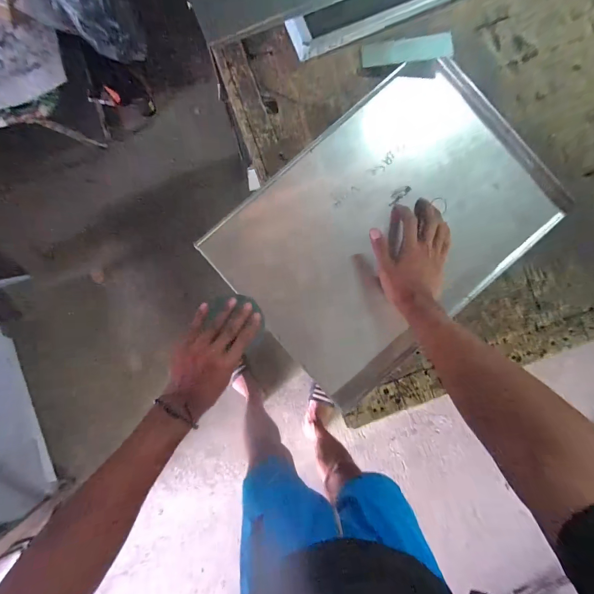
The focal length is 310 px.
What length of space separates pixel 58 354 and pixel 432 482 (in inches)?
63.50

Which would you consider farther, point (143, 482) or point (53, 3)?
point (53, 3)

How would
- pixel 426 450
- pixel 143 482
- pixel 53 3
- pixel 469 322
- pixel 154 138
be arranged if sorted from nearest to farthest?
pixel 143 482, pixel 469 322, pixel 53 3, pixel 426 450, pixel 154 138

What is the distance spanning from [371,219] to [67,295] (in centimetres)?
135.2

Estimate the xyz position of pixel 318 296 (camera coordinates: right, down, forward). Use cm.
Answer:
(3.5, -0.1, 53.0)

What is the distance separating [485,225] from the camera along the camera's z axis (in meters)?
0.532

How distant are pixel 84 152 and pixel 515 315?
5.324 ft

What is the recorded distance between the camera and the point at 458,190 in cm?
54.0

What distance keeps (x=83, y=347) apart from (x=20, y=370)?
0.221 m

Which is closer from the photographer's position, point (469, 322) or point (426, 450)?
point (469, 322)

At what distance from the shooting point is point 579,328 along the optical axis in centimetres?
51.1

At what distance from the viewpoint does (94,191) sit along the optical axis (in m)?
1.394

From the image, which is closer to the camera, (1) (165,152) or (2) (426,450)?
(2) (426,450)

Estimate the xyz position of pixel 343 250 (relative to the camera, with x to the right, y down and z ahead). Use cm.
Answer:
(7.5, -7.6, 51.9)

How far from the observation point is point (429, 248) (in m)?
0.478

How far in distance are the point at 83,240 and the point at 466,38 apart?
155.0cm

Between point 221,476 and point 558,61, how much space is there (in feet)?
5.032

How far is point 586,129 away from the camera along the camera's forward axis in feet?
1.750

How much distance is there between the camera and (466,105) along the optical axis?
0.530 meters

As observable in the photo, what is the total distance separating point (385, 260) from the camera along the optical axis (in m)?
0.479

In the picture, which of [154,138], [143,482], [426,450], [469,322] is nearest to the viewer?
[143,482]

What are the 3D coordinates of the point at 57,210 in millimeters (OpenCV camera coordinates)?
(-1045, -378, 1330)

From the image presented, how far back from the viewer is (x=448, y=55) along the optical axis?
20.29 inches
